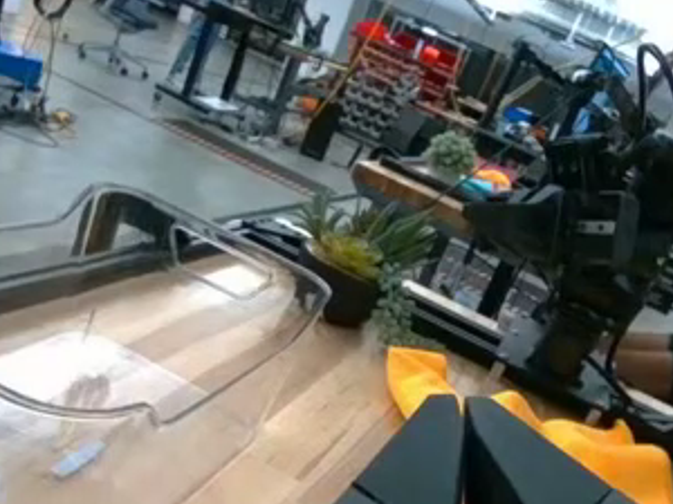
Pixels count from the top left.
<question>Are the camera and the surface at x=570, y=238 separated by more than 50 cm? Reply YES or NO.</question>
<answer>YES.</answer>
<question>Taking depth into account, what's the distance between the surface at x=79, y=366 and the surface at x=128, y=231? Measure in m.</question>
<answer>0.237 m.</answer>
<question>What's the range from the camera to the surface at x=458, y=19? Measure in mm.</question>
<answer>5200 mm.</answer>
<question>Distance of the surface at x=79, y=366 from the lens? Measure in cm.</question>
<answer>47.0 cm.</answer>
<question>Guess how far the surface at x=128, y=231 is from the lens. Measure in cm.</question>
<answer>68.8 cm.</answer>
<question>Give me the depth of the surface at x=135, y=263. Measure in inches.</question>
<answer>25.2 in.</answer>
